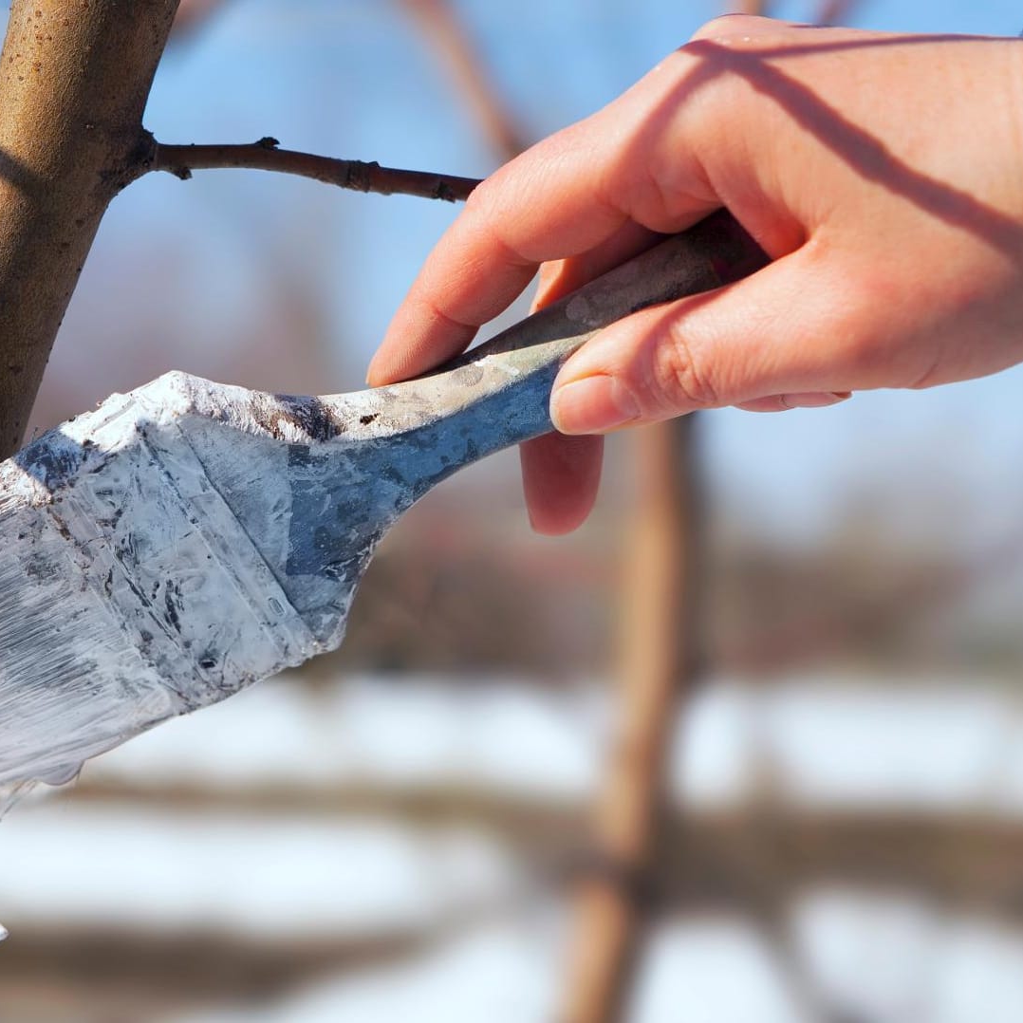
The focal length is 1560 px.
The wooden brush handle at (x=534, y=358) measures 2 centimeters across.
